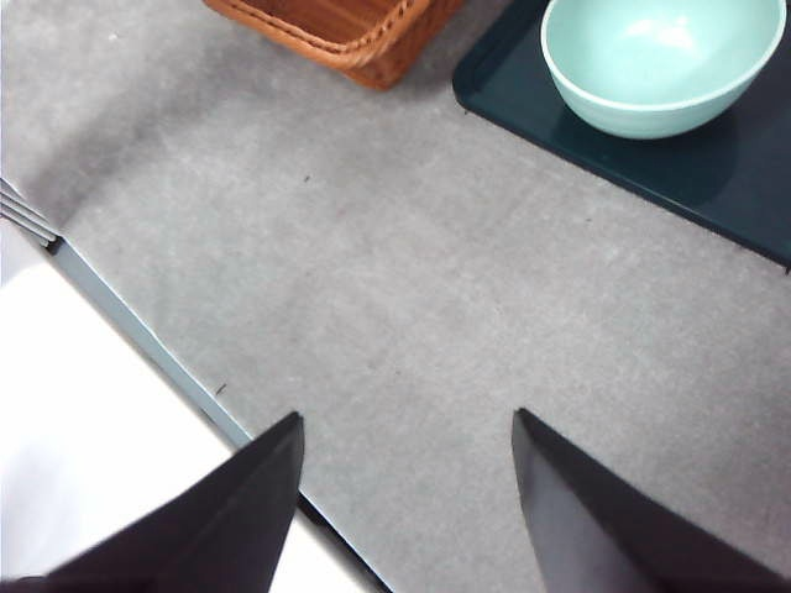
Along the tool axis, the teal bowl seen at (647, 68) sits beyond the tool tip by 27.7 cm.
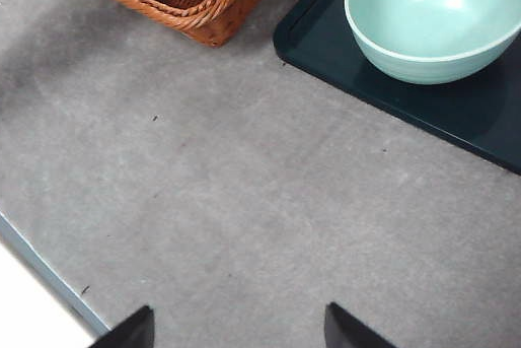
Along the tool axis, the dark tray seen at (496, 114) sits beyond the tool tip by 21.5 cm.
